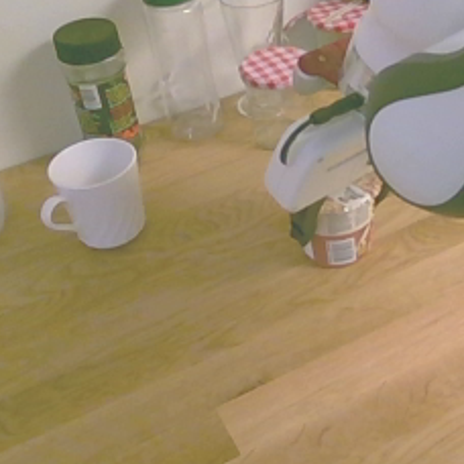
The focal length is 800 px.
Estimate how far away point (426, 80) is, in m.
0.433
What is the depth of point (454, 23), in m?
0.514
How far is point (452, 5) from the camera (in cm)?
50.2
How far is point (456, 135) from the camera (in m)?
0.427
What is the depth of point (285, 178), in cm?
60.1
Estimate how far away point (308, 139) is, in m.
0.579
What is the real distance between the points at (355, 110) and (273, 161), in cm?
7.3
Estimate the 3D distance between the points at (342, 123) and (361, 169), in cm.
7.0
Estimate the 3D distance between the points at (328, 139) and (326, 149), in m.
0.008
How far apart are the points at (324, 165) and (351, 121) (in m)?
0.039
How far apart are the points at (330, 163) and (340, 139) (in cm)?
3.0
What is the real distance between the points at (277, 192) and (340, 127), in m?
0.073
